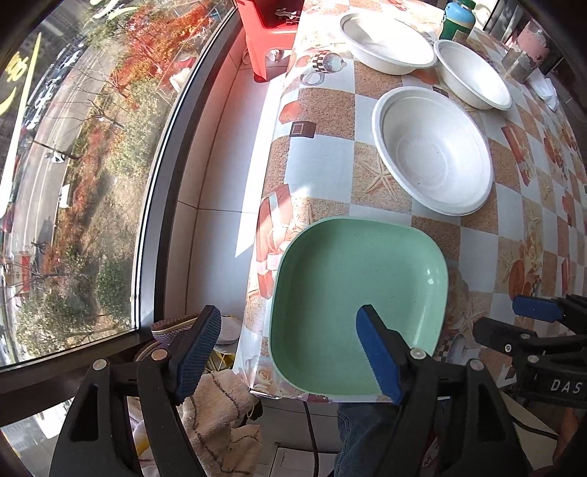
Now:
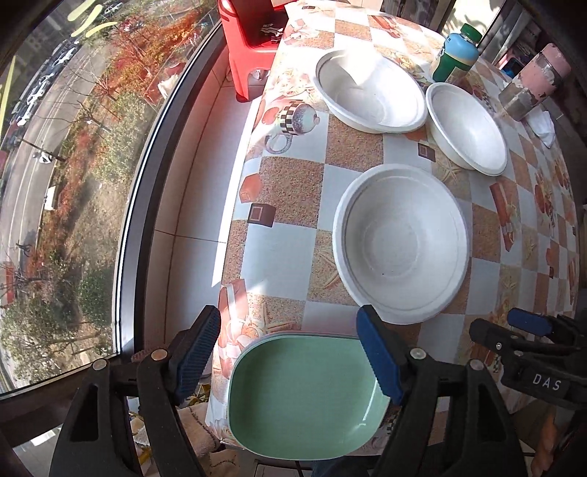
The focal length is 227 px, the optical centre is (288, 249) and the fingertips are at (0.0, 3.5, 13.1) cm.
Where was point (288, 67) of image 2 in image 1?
[313, 29]
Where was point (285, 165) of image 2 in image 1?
[321, 93]
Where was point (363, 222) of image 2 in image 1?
[395, 136]
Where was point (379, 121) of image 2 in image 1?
[398, 60]
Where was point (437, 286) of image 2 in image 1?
[471, 192]
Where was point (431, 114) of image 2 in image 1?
[440, 59]
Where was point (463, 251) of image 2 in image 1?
[487, 167]
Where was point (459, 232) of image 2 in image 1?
[482, 151]
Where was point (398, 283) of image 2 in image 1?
[435, 188]
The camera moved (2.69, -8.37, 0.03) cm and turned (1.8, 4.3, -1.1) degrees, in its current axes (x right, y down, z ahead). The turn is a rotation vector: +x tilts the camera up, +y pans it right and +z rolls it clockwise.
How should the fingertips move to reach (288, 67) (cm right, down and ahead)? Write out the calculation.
In image 1: (313, 29)
Lens distortion: too large to triangulate
Estimated depth ~ 21.0 cm
Right of the camera ~ 0.0 cm
Down from the camera ~ -22.1 cm
From the fingertips = (right, down, depth) - fingertips = (0.0, -22.1, 21.0) - (0.0, 3.5, 13.1) = (0.0, -25.6, 7.9) cm
Between the fingers? no
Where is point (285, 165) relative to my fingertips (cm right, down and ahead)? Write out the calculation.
In image 1: (321, 93)
Lens distortion: too large to triangulate
Estimated depth ~ 21.7 cm
Right of the camera ~ -0.3 cm
Down from the camera ~ -8.4 cm
From the fingertips = (right, down, depth) - fingertips = (-0.3, -8.4, 21.7) - (0.0, 3.5, 13.1) = (-0.3, -11.9, 8.6) cm
Between the fingers? no
